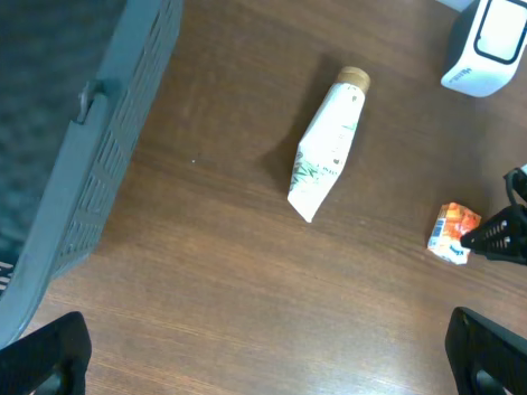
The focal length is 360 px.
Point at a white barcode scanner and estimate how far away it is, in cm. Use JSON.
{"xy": [487, 38], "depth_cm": 51.4}
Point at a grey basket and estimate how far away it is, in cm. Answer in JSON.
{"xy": [21, 150], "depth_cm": 43.1}
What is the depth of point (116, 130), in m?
0.296
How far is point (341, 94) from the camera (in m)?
0.489
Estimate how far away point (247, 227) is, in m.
0.482
